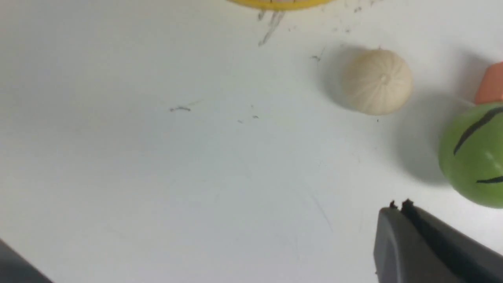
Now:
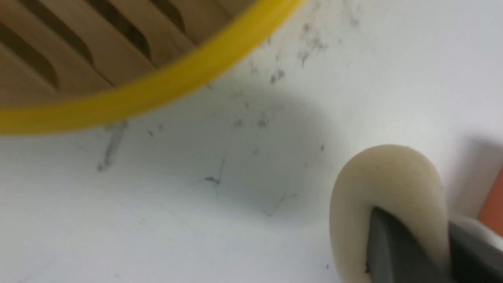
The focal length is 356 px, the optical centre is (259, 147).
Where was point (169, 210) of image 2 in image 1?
[286, 74]
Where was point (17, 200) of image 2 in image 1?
[206, 55]
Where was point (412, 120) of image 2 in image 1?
[431, 36]
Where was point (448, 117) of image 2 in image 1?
[453, 37]
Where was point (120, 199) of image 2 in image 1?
[260, 63]
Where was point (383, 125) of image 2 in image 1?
[414, 36]
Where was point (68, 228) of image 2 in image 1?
[228, 76]
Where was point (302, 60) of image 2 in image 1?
out of view
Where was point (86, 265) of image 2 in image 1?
[232, 102]
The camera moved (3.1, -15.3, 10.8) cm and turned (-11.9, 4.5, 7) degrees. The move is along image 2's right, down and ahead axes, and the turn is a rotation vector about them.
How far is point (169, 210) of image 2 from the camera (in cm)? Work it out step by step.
Match in image 1: (286, 74)
Lens distortion: small
With the camera's turn undone = (286, 74) rotated by (11.9, -4.5, -7) degrees = (244, -9)
Disparity in y = -9 - 210 = -219 px
Pixels from centre = -9 - 147 = -156 px
Depth = (focal length · move down - pixels from centre · move ahead) / disparity = (356 · (-15.3) - (-156) · 10.8) / (-219) = (-5446.8 - (-1684.8)) / (-219) = -3762 / (-219) = 17.2 cm
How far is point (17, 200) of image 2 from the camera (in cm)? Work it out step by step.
Match in image 1: (206, 55)
Lens distortion: small
With the camera's turn undone = (206, 55) rotated by (11.9, -4.5, -7) degrees = (155, -22)
Disparity in y = -22 - 200 = -222 px
Pixels from centre = -22 - 147 = -169 px
Depth = (focal length · move down - pixels from centre · move ahead) / disparity = (356 · (-15.3) - (-169) · 10.8) / (-222) = (-5446.8 - (-1825.2)) / (-222) = -3621.6 / (-222) = 16.3 cm
